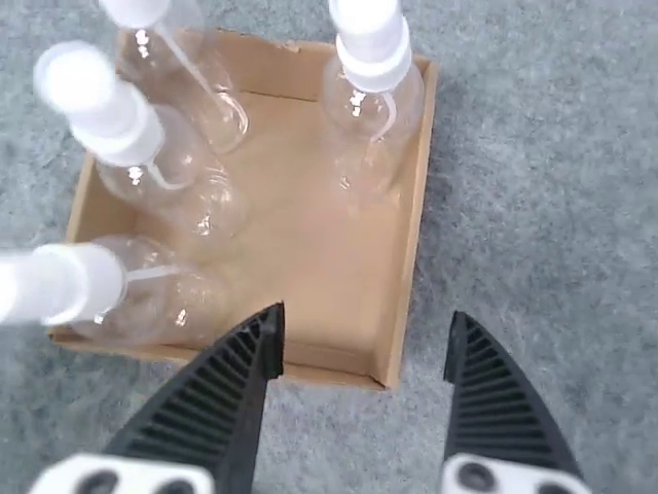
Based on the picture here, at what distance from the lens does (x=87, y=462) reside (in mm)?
74

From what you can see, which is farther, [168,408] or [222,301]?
[222,301]

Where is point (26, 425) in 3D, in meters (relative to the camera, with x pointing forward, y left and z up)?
(0.261, 0.168, -0.101)

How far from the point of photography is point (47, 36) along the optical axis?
306mm

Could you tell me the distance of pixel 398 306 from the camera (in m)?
0.22

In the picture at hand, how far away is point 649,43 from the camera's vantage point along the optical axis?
299 mm

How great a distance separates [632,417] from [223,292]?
0.771 feet

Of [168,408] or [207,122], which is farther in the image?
[207,122]

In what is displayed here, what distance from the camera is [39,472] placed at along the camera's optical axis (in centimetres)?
25.6

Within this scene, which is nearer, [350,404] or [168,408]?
[168,408]

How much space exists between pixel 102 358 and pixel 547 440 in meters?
0.25

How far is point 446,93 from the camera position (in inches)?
11.46

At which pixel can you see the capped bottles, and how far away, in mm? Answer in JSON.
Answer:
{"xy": [370, 114], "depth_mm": 182}

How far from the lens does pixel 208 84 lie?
9.26 inches

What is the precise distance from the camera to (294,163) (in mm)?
291

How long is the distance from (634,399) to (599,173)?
12.9 cm

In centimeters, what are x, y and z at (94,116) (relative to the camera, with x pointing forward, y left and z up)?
(13.2, 6.5, 3.6)

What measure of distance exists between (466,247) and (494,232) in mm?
18

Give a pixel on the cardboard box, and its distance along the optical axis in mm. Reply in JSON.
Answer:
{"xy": [413, 227], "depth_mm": 227}
